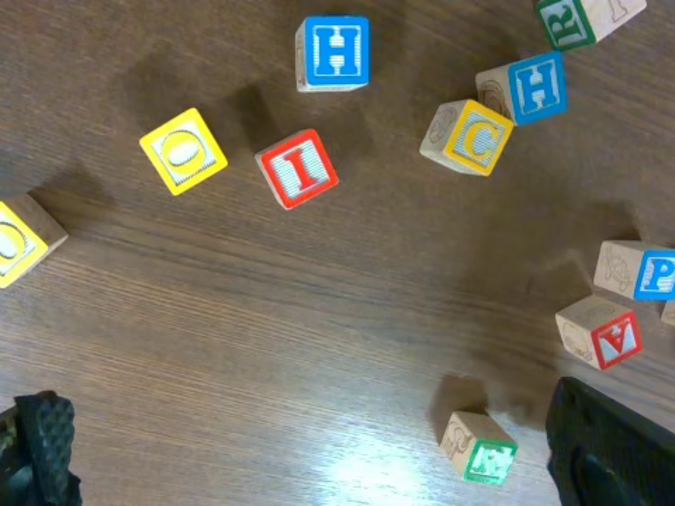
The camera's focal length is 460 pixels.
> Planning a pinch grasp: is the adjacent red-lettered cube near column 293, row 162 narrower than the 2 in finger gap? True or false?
true
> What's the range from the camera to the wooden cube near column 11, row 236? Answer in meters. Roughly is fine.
0.21 m
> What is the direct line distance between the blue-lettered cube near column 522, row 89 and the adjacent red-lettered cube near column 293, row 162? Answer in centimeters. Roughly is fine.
12 cm
